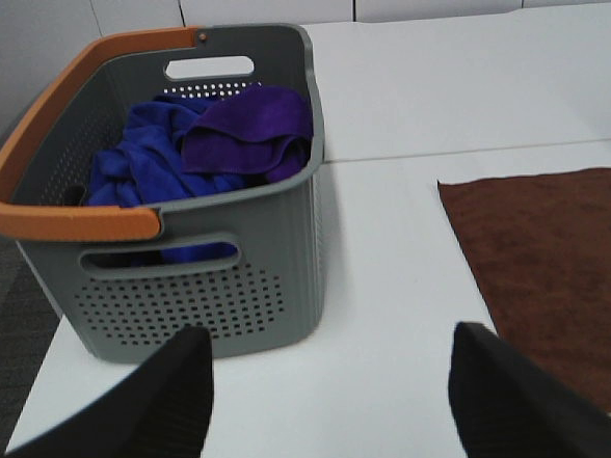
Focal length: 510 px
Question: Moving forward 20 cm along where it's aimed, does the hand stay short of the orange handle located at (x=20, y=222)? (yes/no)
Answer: Yes

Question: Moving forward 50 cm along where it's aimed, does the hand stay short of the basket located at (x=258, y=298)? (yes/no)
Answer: No

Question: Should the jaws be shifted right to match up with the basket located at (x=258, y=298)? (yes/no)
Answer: No

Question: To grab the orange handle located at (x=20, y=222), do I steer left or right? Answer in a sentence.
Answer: Horizontally, the orange handle located at (x=20, y=222) is offset from the gripper to the left.

